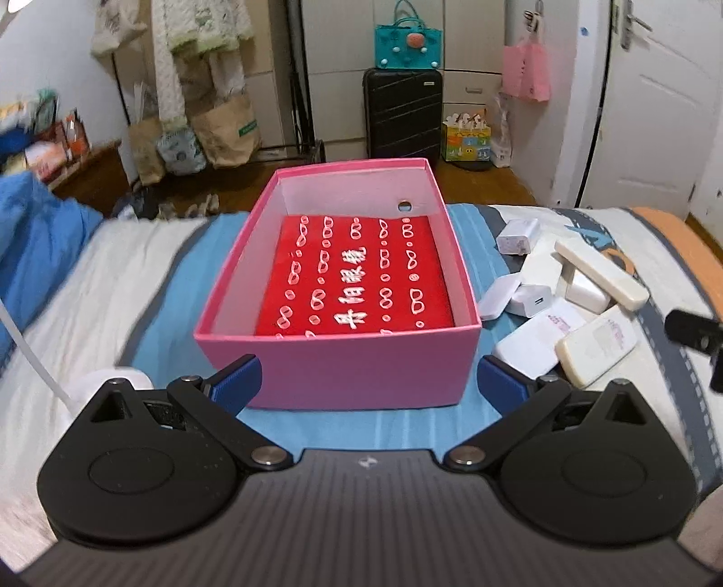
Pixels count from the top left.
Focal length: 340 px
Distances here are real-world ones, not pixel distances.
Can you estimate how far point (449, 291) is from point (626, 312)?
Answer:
approx. 218 mm
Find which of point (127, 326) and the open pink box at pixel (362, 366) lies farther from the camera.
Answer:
point (127, 326)
